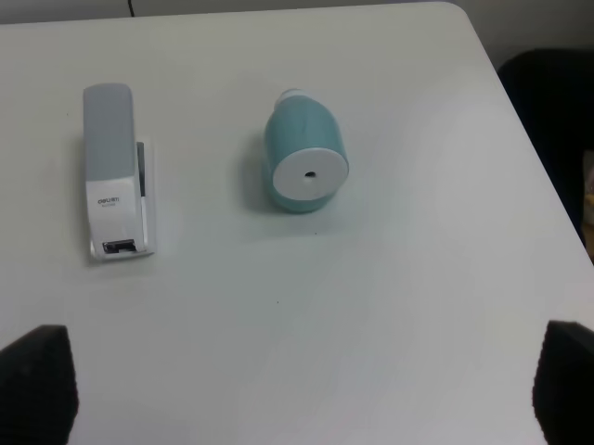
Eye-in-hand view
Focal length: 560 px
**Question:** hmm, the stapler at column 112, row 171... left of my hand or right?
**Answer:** left

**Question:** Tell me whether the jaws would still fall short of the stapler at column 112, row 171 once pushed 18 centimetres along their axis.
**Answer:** yes

